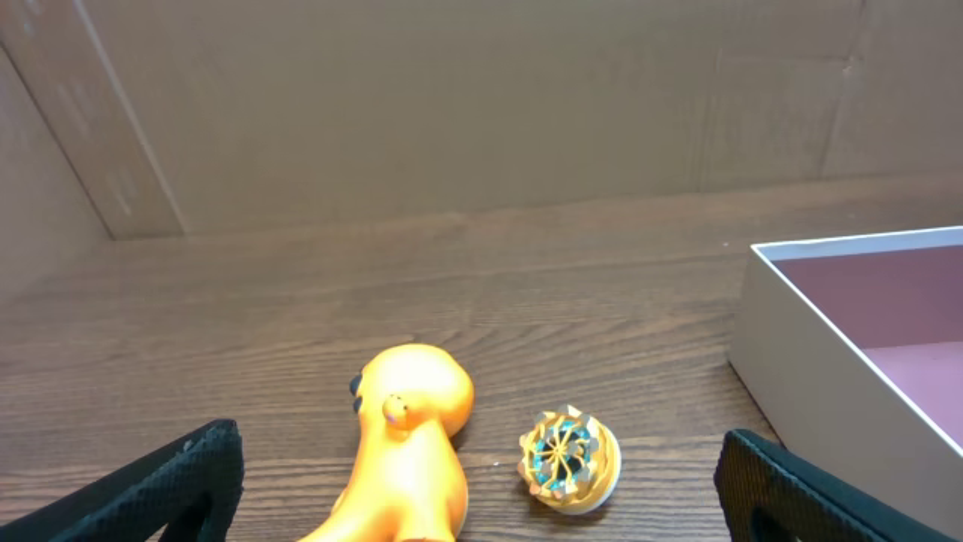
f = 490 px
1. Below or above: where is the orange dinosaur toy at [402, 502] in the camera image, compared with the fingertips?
below
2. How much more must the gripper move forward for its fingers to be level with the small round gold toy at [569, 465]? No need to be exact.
11 centimeters
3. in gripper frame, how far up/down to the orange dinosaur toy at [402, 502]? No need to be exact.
10 centimeters down
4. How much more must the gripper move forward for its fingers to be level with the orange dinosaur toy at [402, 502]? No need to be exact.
7 centimeters
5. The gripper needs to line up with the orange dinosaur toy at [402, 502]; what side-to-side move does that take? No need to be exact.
3 centimeters left
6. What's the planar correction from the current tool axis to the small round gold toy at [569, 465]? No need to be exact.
4 centimeters right / 12 centimeters down
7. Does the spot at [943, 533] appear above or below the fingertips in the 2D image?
below
